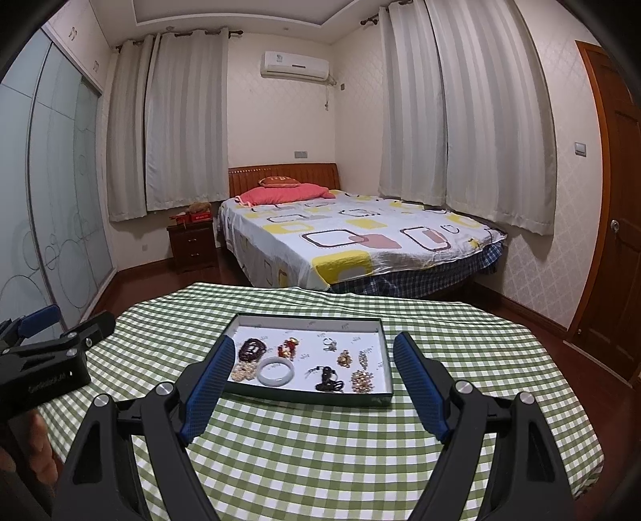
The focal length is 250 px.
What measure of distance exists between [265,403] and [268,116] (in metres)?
2.904

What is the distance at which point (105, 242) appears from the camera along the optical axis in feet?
6.177

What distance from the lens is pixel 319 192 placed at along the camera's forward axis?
94.14 inches

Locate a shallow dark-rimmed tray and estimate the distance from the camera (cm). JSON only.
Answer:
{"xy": [240, 390], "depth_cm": 36.4}

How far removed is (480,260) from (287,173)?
7.383 feet

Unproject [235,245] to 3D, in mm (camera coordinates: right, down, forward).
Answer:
(-599, -225, 1834)

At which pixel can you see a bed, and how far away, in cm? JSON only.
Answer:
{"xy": [361, 241], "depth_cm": 95.2}

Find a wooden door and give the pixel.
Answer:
[613, 208]

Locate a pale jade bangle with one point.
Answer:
(276, 372)

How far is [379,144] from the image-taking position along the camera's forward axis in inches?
87.08

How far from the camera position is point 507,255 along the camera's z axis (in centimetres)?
131.9

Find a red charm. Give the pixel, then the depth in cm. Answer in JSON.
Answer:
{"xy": [289, 347], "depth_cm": 49.1}

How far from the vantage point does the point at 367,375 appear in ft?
1.317

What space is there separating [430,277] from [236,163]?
232.9cm

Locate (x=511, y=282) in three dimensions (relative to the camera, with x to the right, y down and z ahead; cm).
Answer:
(140.8, 5.5, 132.6)

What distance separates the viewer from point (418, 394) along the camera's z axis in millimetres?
85

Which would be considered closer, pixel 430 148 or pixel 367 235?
pixel 367 235

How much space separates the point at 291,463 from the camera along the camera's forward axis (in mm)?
258

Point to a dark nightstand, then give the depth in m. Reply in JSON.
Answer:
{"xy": [191, 244], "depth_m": 2.149}

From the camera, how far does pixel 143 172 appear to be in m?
1.878

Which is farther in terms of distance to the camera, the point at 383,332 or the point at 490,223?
the point at 490,223

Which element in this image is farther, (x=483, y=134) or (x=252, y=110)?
(x=252, y=110)

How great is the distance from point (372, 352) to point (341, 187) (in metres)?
2.841
